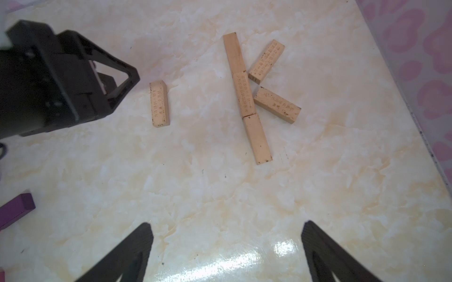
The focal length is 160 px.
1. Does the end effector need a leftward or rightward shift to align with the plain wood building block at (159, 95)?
left
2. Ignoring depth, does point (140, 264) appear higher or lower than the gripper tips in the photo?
lower
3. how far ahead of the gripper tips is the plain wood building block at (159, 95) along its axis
roughly 21.9 centimetres
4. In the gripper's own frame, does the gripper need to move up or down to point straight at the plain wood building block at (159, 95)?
up
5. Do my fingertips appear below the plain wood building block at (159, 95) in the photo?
yes
